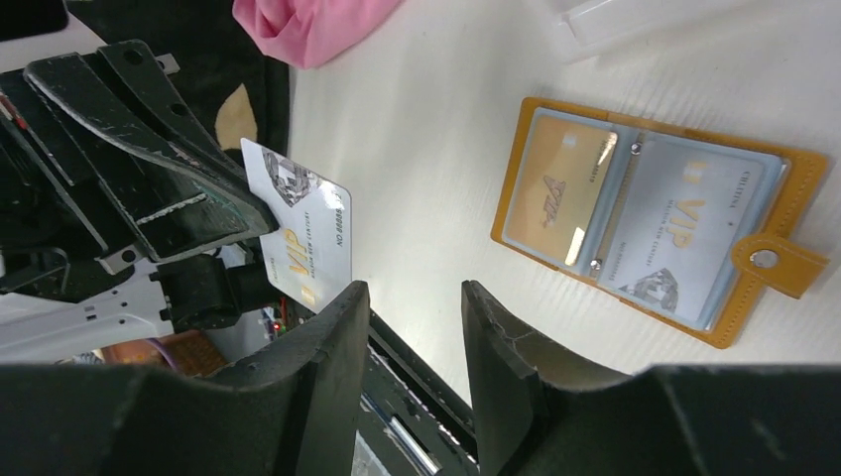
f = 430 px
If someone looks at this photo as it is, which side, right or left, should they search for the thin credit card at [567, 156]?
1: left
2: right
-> 2: right
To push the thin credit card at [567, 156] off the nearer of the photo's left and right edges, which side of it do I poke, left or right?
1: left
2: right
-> 1: left
